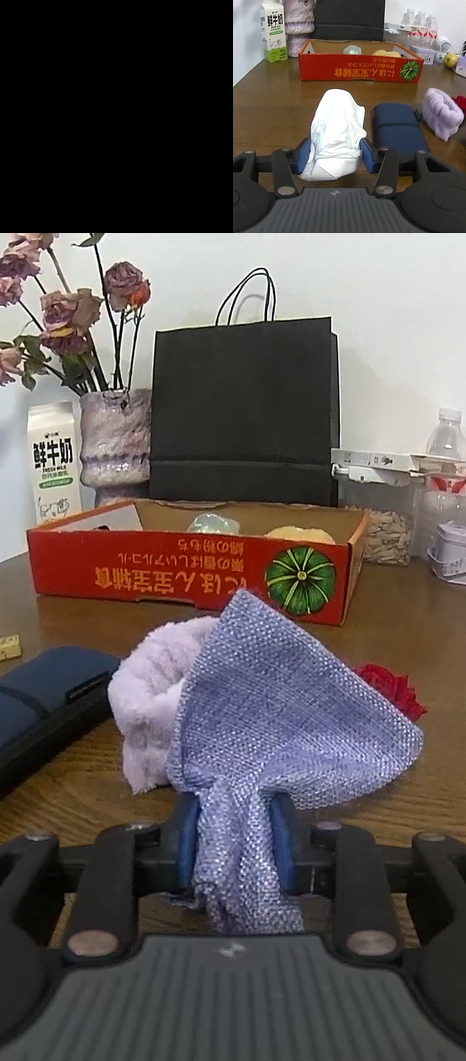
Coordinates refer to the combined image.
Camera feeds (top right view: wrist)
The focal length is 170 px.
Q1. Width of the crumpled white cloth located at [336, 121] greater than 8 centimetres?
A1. no

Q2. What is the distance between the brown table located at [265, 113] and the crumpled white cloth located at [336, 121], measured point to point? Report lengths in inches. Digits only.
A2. 7.5

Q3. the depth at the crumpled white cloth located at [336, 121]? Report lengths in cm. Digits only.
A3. 15.5

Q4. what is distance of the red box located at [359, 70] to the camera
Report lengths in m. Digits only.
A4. 0.405

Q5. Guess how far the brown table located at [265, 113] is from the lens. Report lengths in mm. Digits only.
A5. 291

